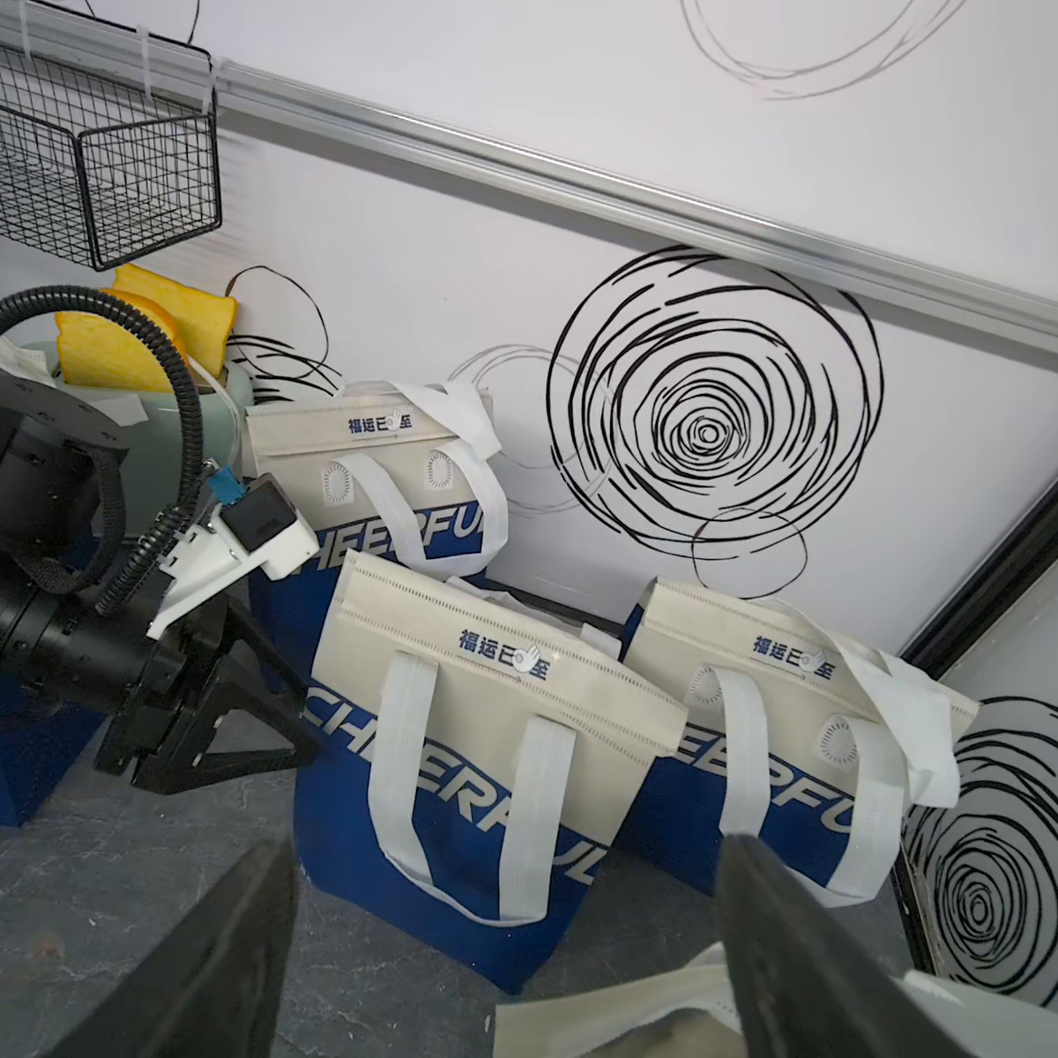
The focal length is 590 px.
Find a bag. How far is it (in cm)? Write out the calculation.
Position in the image: (492, 733)
Endpoints: (311, 686), (607, 848)
Apparent span = sqrt((607 - 311)^2 + (848 - 686)^2) = 337 px
Physical span: about 18.0 cm
Distance = focal length * physical span / apparent span = 590 * 18.0 / 337 = 31.5 cm
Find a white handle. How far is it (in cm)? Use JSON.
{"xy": [410, 685], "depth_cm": 29.8}
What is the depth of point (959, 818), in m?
0.571
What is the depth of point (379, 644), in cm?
30.8
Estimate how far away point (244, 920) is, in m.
0.077
